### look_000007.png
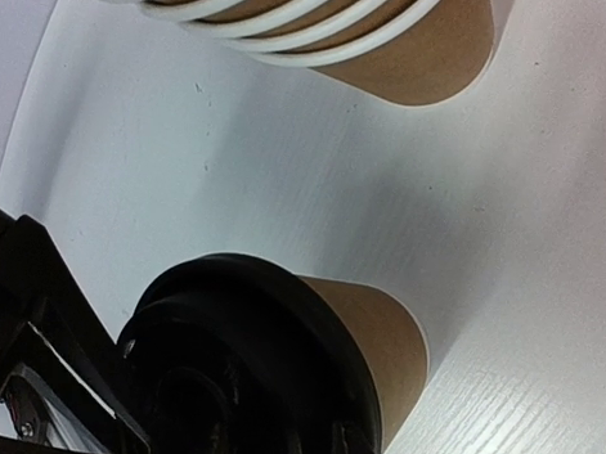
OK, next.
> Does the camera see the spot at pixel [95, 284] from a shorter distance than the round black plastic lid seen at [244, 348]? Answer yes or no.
no
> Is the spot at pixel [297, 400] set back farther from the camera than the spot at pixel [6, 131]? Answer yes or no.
no
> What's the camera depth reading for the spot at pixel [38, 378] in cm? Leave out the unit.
12
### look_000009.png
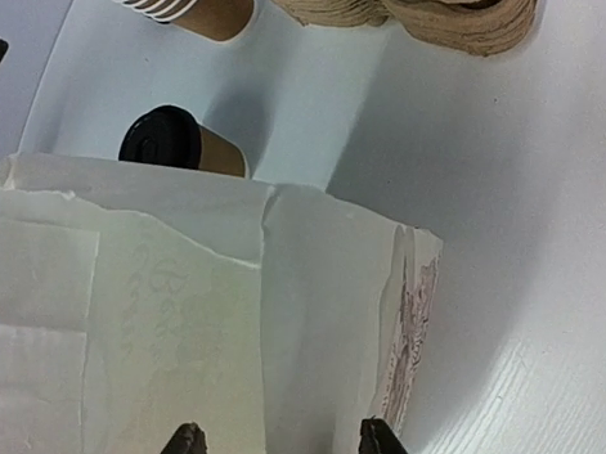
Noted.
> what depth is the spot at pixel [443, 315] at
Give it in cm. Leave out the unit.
31
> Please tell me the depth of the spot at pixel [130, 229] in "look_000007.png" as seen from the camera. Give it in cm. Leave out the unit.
29
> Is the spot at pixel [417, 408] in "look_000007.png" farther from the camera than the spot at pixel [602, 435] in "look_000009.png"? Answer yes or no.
no
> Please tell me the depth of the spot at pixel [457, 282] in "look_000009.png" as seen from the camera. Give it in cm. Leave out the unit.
31
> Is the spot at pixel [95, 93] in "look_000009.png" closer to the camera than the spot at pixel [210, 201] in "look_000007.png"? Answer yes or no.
no
